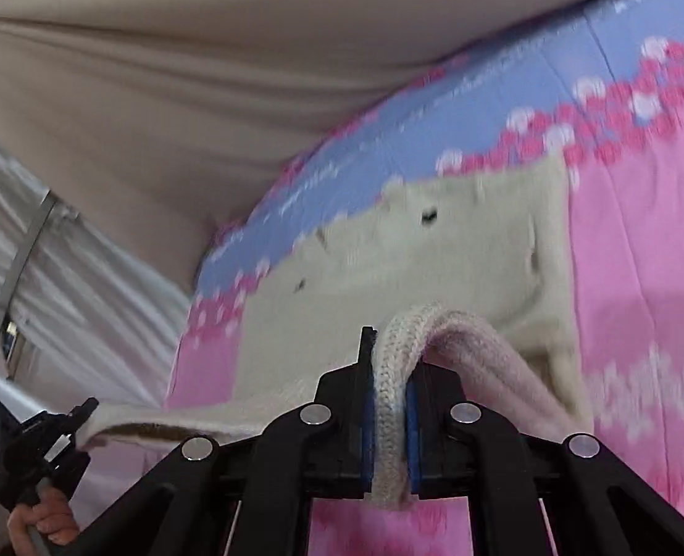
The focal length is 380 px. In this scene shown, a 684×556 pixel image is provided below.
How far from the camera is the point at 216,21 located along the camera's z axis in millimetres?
452

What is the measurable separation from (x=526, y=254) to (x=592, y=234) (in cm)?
6.2

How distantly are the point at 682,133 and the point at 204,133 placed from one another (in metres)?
0.77

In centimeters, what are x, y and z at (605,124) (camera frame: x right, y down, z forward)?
(26.4, -15.3, 29.3)

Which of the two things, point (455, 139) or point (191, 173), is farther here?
point (191, 173)

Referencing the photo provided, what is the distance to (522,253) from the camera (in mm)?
296

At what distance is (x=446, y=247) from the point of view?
0.36m

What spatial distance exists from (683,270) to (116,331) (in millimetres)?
989

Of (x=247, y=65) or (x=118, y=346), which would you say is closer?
(x=247, y=65)

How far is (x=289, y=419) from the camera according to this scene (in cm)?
8.2

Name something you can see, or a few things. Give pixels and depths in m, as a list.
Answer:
- silvery drape (84,293): 0.744 m
- small cream knit sweater (438,262): 0.364 m
- beige curtain (263,14): 0.447 m

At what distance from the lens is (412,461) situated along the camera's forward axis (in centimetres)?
7.4

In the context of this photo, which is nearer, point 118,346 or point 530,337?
point 530,337

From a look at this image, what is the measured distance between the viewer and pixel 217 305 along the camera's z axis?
2.448ft

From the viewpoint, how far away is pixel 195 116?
648 millimetres

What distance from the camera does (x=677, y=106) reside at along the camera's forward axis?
0.762 feet

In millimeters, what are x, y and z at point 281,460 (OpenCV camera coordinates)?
(-13, 37, 70)

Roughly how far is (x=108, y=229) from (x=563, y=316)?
91.9 cm
